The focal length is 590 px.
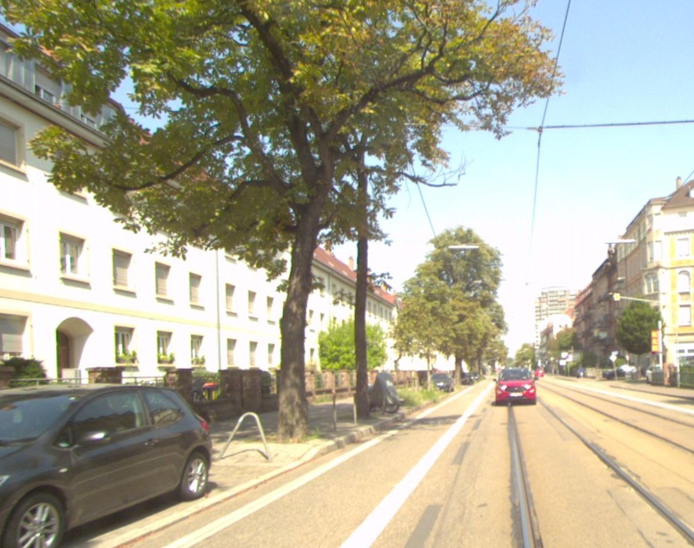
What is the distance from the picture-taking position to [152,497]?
7.42 m

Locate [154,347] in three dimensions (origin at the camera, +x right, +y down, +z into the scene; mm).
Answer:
(-7643, 3273, 27056)

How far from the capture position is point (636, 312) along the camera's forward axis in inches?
2235

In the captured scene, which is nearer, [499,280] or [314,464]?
[314,464]

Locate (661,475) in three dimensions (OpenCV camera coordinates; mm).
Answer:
(4242, 2664, 6927)

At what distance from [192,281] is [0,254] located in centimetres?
1079

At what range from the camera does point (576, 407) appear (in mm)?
18715

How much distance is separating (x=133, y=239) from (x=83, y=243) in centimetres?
287

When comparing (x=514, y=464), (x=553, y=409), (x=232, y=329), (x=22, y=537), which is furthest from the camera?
(x=232, y=329)

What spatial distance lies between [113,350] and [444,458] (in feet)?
57.1

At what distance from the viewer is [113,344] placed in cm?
2480

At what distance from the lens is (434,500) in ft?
23.5

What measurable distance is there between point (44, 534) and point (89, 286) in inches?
770

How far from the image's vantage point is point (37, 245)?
22.0 meters

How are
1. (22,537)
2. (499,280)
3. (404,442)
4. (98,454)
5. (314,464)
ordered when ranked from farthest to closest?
(499,280), (404,442), (314,464), (98,454), (22,537)

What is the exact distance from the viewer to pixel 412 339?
3001cm

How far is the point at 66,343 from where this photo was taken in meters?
23.8

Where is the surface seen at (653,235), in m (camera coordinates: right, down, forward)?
(34.90, -4.89, 62.37)

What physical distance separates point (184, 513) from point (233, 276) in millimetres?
27737

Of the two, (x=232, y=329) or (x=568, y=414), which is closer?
(x=568, y=414)

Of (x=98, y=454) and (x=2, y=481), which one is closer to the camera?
(x=2, y=481)

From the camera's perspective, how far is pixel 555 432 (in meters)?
12.1

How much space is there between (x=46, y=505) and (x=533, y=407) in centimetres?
1668
